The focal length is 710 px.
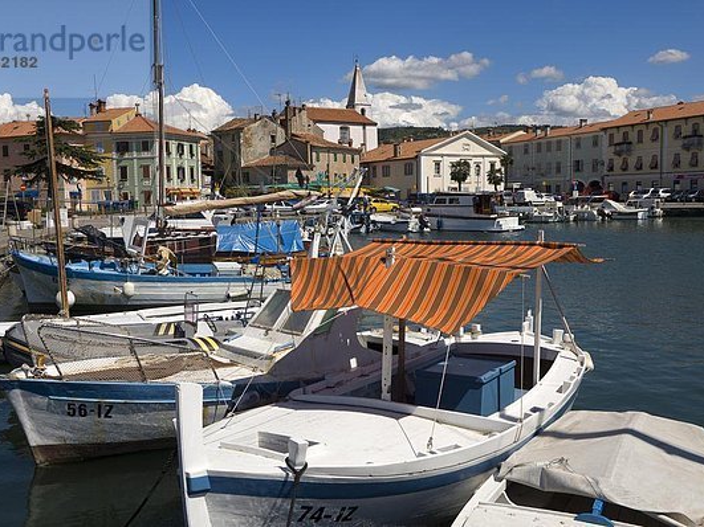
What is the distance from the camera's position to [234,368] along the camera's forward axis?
1253 centimetres

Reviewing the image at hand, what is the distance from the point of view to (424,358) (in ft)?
39.7

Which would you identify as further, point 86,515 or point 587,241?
point 587,241

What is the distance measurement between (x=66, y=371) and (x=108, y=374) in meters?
0.74

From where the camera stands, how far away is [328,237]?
1814 centimetres

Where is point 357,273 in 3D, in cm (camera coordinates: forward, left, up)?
(994, -7, -14)

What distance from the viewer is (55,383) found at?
11.4 m

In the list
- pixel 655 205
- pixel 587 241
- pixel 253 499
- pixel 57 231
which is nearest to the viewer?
pixel 253 499

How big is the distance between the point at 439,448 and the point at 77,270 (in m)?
21.3

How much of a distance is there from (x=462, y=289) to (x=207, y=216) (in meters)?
36.0

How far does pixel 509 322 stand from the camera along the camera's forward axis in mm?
24771

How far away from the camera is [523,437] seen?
9562mm

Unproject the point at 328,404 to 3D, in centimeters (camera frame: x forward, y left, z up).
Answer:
(992, 33, -197)

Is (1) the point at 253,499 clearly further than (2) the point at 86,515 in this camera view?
No

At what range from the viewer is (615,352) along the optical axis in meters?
20.1

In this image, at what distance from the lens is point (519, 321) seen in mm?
24976

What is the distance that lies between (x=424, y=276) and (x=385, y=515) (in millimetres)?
3103

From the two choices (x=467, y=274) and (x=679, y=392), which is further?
(x=679, y=392)

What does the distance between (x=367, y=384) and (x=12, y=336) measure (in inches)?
362

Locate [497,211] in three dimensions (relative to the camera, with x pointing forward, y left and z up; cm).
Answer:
(7085, -1448, 520)

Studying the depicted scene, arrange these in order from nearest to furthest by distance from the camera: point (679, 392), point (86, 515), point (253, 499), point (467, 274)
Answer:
1. point (253, 499)
2. point (467, 274)
3. point (86, 515)
4. point (679, 392)

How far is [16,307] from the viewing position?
29.1 metres

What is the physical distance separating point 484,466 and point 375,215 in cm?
6175
